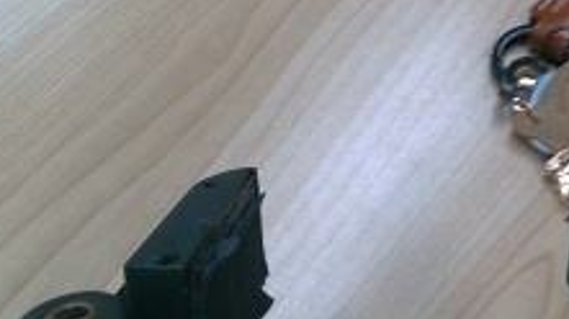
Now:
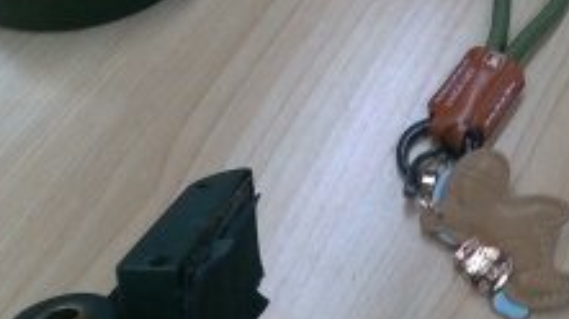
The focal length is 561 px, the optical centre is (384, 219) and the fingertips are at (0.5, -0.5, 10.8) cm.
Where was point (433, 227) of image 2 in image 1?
[527, 132]
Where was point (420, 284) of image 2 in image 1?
[506, 189]
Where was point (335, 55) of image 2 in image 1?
out of view
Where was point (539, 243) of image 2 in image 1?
out of view
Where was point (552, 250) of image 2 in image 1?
out of view
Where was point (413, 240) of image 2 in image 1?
[502, 145]
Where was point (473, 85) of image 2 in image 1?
out of view
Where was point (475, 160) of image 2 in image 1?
out of view
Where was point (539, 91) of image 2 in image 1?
out of view
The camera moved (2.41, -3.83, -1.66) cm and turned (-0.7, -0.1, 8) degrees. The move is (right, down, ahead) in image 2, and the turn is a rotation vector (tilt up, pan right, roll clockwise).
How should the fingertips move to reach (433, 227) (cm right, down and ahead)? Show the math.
Same point in image 1: (527, 132)
Lens distortion: small
Corrected for the turn = (527, 132) rotated by (0.7, 0.1, -8) degrees = (514, 106)
Shift in y = 106 - 227 = -121 px
Pixels from centre = 106 - 219 = -113 px
Depth = (focal length * move down - pixels from centre * move ahead) / shift = (561 * (-3.83) - (-113) * (-1.66)) / (-121) = (-2148.63 - 187.58) / (-121) = -2336.21 / (-121) = 19.3 cm
Right of the camera = (x - centre x) * depth / focal length = (433 - 384) * 19.3 / 561 = 1.7 cm
Down from the camera = (y - centre y) * depth / focal length = (227 - 219) * 19.3 / 561 = 0.3 cm
Offset = (right, down, depth) - fingertips = (1.7, 0.3, 19.3) - (0.5, -0.5, 10.8) = (1.2, 0.8, 8.5) cm
If I closed now, would that point be between the fingertips? no
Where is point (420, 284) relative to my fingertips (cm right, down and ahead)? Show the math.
Same point in image 1: (506, 189)
Lens distortion: small
Corrected for the turn = (506, 189) rotated by (0.7, 0.1, -8) degrees = (501, 165)
Shift in y = 165 - 284 = -119 px
Pixels from centre = 165 - 219 = -54 px
Depth = (focal length * move down - pixels from centre * move ahead) / shift = (561 * (-3.83) - (-54) * (-1.66)) / (-119) = (-2148.63 - 89.64) / (-119) = -2238.27 / (-119) = 18.8 cm
Right of the camera = (x - centre x) * depth / focal length = (420 - 384) * 18.8 / 561 = 1.2 cm
Down from the camera = (y - centre y) * depth / focal length = (284 - 219) * 18.8 / 561 = 2.2 cm
Offset = (right, down, depth) - fingertips = (1.2, 2.2, 18.8) - (0.5, -0.5, 10.8) = (0.7, 2.7, 8.0) cm
If I closed now, would that point be between the fingertips? no
